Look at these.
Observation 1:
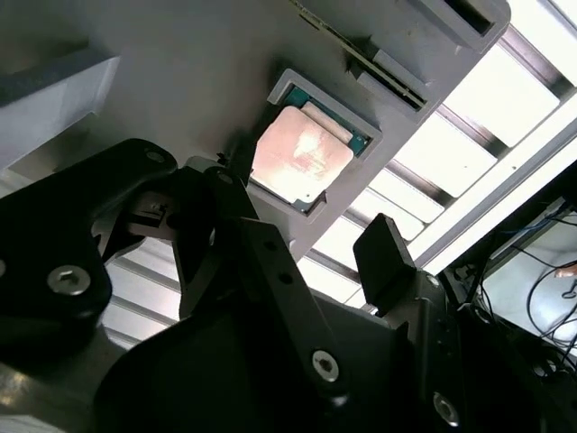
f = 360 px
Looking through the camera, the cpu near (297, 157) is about 178 mm away.
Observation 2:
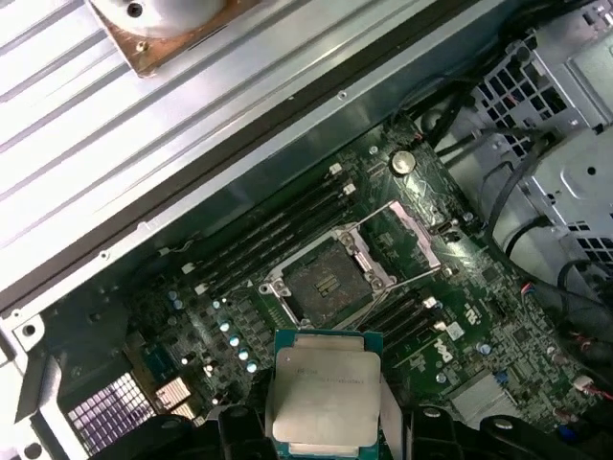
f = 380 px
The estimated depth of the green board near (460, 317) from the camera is 326 mm.
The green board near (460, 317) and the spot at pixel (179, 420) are 280 mm apart.
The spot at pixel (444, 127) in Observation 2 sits 342 mm from the camera.
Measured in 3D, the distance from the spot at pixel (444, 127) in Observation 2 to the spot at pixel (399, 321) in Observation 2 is 178 mm.
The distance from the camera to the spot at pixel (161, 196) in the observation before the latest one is 98 mm.
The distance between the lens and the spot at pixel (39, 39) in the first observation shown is 163 mm.
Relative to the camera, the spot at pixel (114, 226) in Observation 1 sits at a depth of 93 mm.
